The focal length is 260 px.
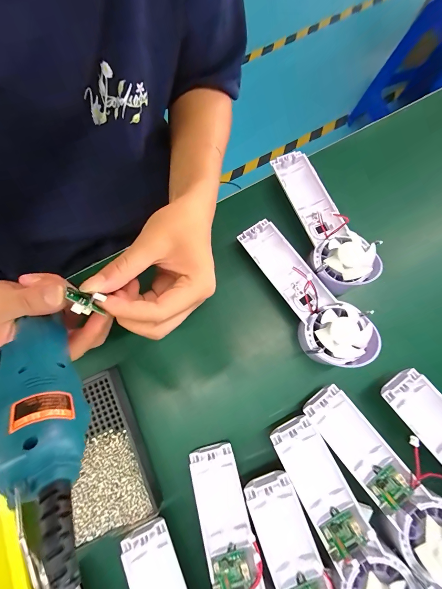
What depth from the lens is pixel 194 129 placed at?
28.1 centimetres

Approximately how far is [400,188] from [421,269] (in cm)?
17.9

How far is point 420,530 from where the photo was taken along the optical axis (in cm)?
22.1

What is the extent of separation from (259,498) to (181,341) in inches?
6.83

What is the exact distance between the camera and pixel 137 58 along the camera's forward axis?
21.5cm

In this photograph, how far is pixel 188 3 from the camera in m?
0.215

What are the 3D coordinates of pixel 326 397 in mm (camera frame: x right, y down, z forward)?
(103, 100, 252)

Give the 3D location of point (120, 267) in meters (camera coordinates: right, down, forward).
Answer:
(-0.073, -0.020, 0.190)

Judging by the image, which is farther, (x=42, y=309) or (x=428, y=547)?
(x=428, y=547)

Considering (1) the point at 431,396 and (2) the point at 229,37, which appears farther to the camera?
(2) the point at 229,37

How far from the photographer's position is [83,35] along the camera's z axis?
7.57 inches

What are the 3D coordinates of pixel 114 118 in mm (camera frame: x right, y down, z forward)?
(-101, -166, 245)

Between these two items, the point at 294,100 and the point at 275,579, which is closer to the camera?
the point at 275,579

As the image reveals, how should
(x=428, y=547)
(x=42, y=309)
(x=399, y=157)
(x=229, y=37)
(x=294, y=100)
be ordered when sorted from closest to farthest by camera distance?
(x=42, y=309) → (x=428, y=547) → (x=229, y=37) → (x=399, y=157) → (x=294, y=100)

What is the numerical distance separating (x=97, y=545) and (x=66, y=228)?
0.348 metres

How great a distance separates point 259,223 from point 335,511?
0.284m

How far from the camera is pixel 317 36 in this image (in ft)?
4.483

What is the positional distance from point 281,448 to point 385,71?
1.323 m

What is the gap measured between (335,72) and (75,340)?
181.9 centimetres

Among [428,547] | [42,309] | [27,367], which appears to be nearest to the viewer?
[27,367]

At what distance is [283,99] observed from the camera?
138.6 cm

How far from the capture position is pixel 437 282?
19.99 inches

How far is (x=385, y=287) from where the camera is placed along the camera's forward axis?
61.5 cm
